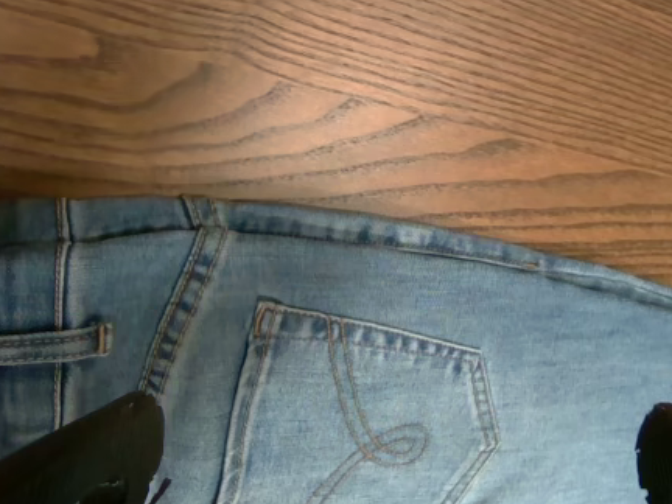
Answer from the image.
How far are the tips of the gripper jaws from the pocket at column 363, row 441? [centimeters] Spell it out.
seventeen centimetres
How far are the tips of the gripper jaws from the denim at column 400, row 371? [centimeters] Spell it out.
sixteen centimetres
